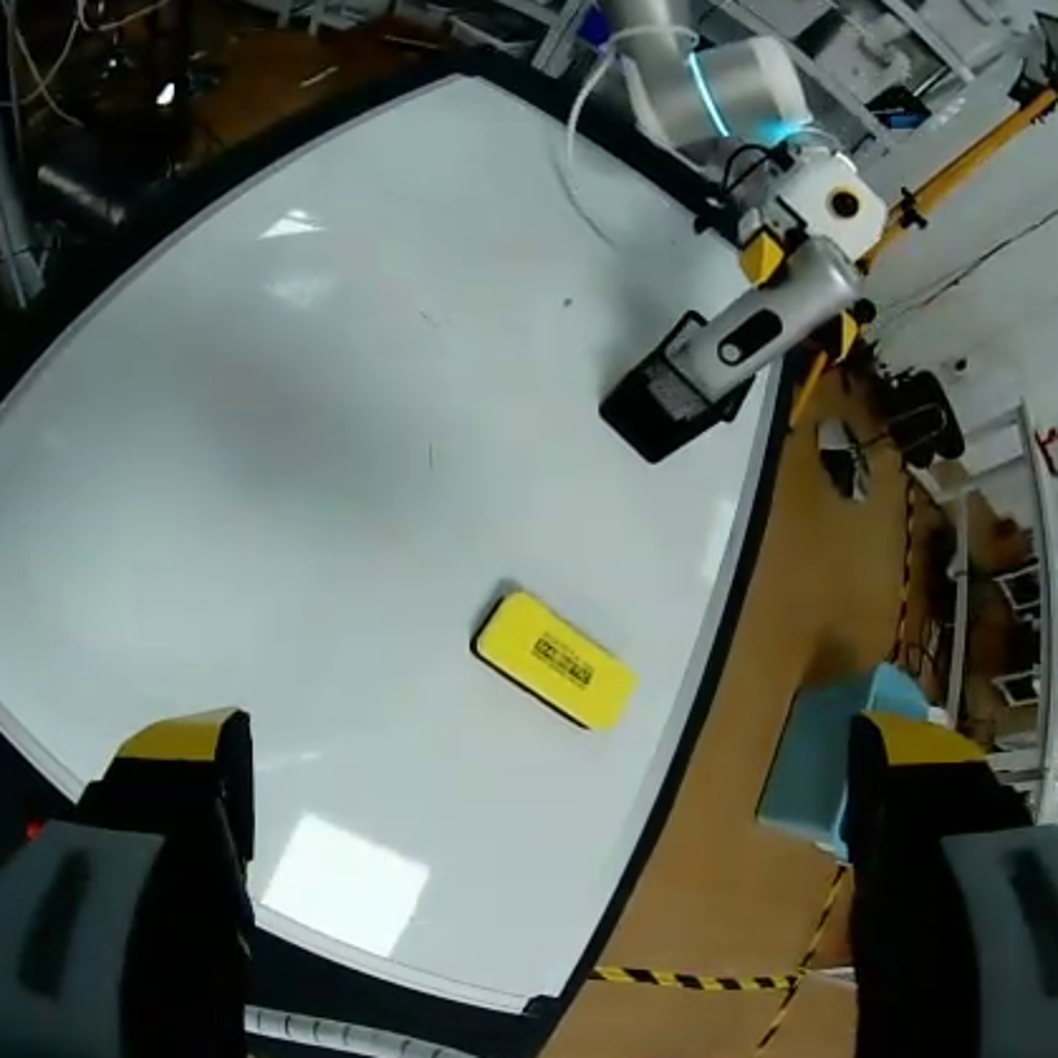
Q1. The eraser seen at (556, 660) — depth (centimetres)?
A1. 34 centimetres.

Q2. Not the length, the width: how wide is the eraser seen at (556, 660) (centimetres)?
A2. 5 centimetres.

